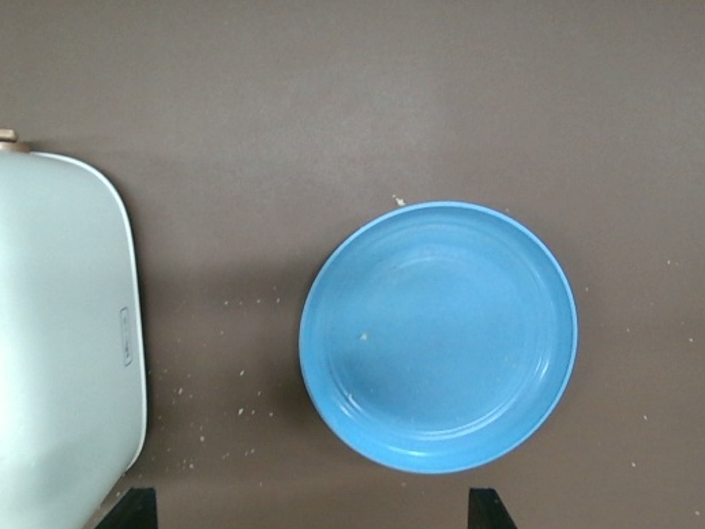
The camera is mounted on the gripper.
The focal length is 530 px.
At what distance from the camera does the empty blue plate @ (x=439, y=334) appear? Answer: It's roughly 39.2 cm from the lens.
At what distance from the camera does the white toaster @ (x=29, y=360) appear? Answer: It's roughly 22.9 cm from the lens.
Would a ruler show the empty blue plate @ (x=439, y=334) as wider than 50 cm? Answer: no
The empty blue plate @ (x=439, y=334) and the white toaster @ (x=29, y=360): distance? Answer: Straight line: 26.4 cm.
